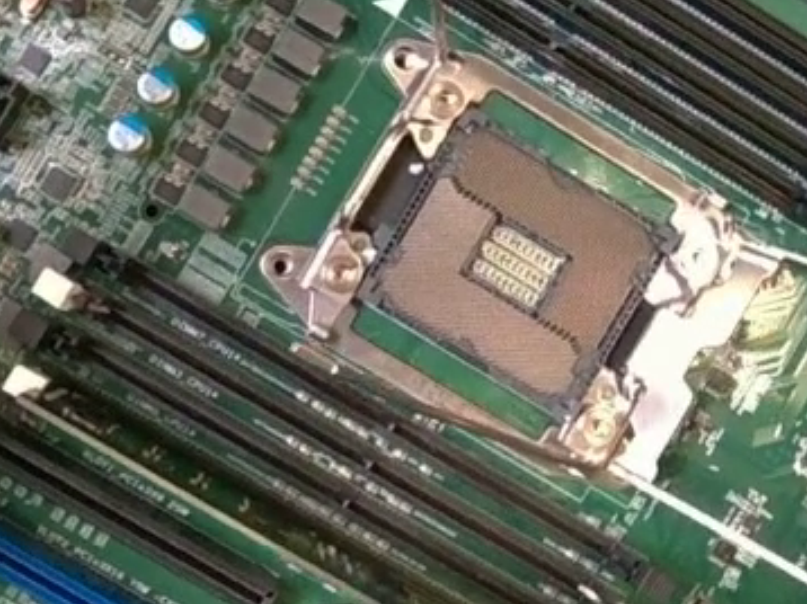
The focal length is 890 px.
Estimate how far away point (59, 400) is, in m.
0.183
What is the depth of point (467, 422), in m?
0.206
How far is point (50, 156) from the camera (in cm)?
20.5
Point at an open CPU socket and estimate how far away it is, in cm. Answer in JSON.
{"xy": [517, 260], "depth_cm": 20.9}
